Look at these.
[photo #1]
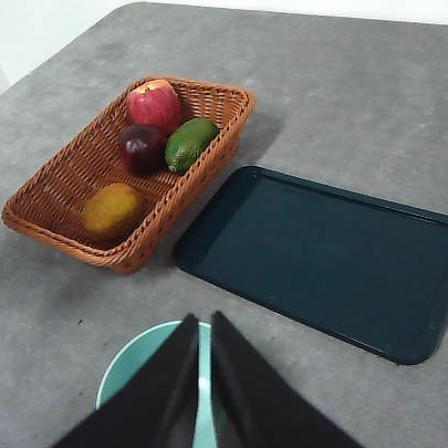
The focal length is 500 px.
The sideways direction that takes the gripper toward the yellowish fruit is left.
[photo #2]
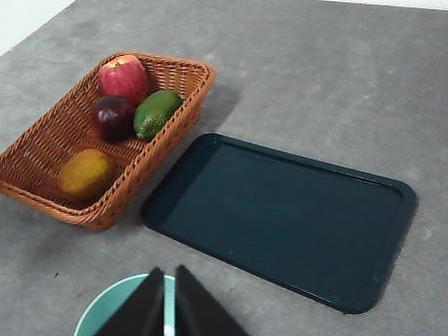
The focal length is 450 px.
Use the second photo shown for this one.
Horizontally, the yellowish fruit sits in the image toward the left.
